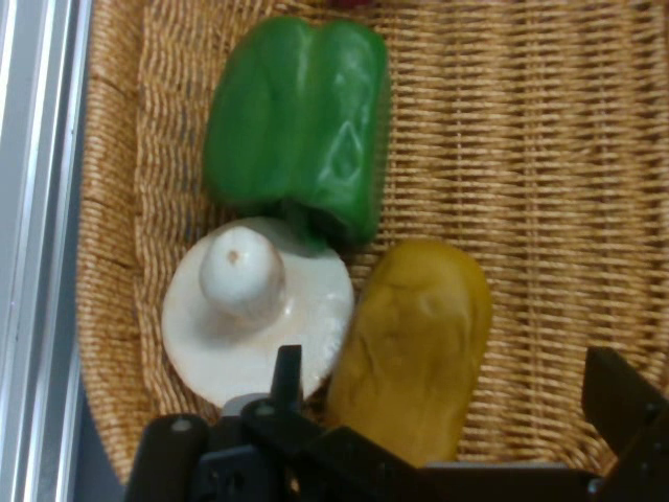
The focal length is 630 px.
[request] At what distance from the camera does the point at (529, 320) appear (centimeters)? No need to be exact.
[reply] 25
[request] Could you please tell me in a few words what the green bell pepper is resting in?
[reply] A woven wicker basket
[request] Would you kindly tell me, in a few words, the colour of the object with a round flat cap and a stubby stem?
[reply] White or off-white
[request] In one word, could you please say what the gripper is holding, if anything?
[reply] Nothing
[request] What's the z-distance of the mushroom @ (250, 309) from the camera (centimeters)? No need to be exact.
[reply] 21
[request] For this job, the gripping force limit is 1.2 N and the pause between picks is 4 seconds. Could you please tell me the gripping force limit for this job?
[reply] The gripping force limit is 1.2 N.
